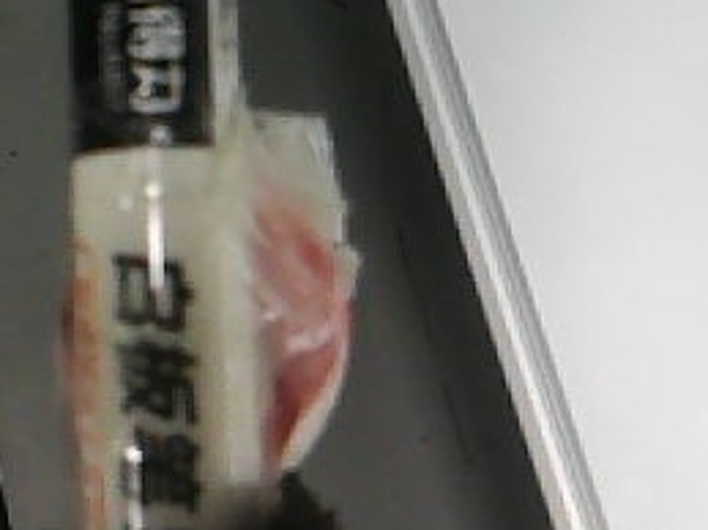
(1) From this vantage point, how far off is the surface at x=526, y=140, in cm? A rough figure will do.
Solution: 42 cm
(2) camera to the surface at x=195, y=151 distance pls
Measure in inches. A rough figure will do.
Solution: 5 in
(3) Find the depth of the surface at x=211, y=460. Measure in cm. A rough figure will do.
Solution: 11 cm
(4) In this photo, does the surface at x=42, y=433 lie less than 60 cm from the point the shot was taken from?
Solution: no
